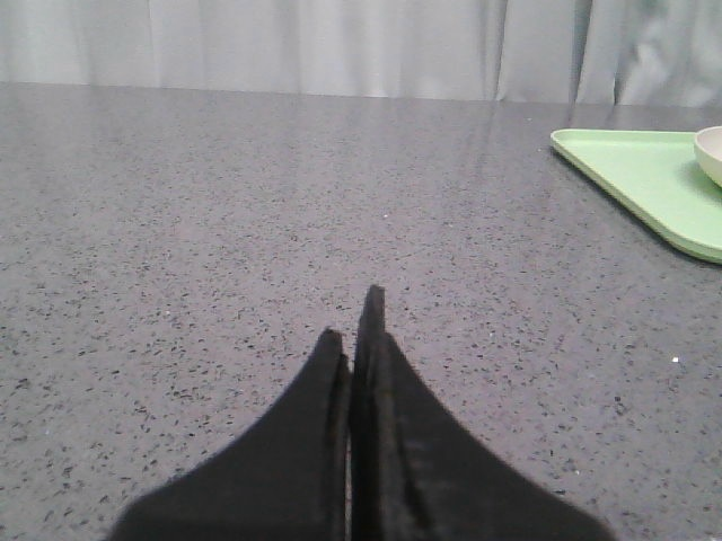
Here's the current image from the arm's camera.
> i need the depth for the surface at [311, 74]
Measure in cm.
Approximately 72.5 centimeters.
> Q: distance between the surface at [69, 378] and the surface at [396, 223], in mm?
Estimated: 214 millimeters.
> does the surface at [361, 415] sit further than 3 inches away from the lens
Yes.
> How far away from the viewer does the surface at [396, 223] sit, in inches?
Around 14.5 inches.
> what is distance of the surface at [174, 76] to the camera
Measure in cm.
About 71.3 centimeters.
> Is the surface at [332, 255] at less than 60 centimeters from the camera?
Yes.
